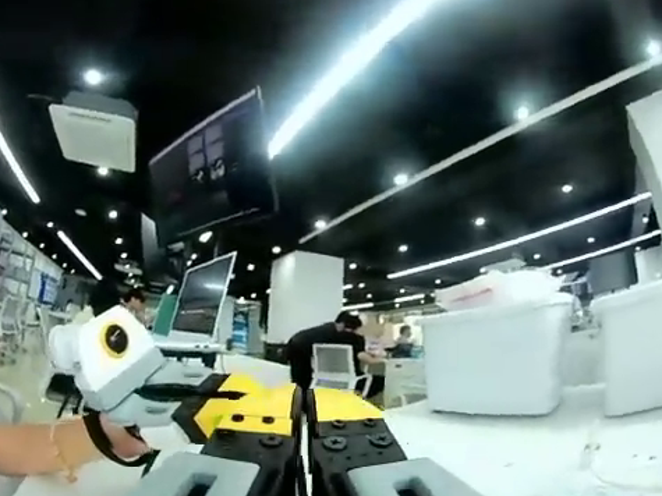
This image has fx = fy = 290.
the point at (243, 113) range from camera (meters):
0.74
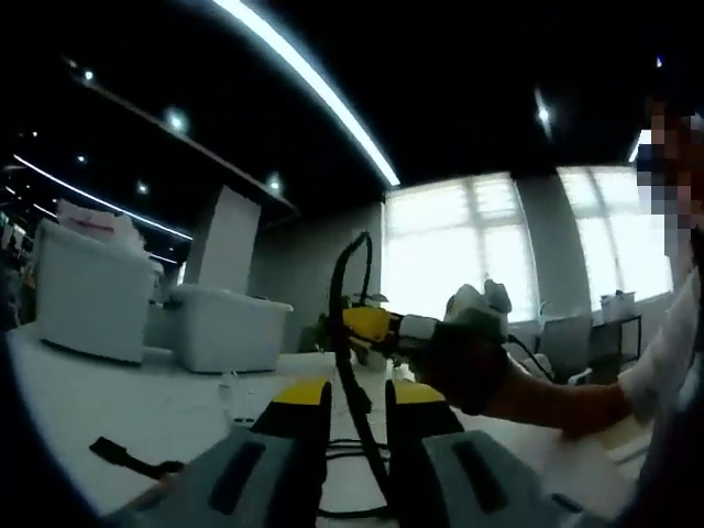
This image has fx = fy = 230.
the point at (289, 402) range from camera (meters):
0.08
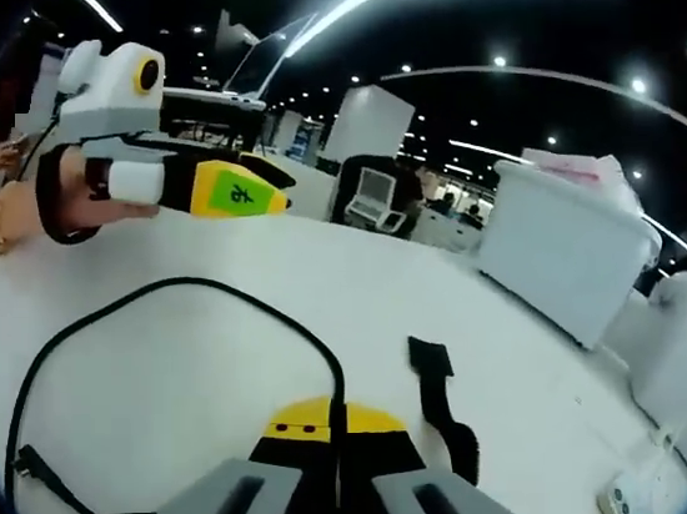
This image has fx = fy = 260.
the point at (247, 348) range from camera (meters):
0.14
